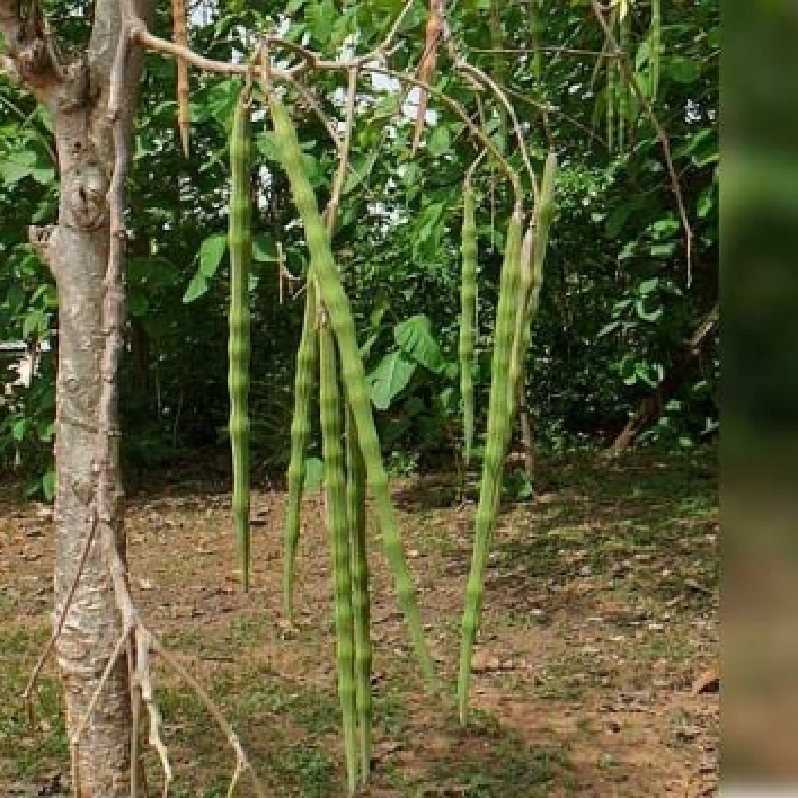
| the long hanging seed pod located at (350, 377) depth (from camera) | 1.3 metres. |
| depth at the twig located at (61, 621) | 1.5 metres. |
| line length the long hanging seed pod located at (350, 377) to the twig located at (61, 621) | 0.4 metres. |
